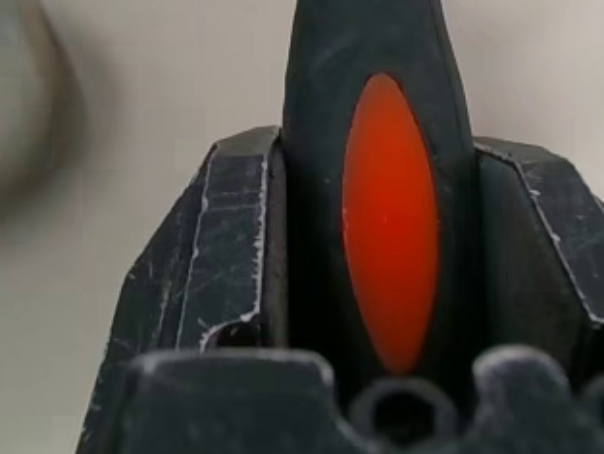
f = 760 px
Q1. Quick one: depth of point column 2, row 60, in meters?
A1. About 0.137 m.

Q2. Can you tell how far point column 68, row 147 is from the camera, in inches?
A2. About 5.4 in.

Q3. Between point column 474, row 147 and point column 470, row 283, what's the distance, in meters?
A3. About 0.019 m.

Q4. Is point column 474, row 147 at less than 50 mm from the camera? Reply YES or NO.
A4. NO.

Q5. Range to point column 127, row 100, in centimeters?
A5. About 13.8 cm.

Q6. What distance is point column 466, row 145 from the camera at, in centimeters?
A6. About 8.5 cm.

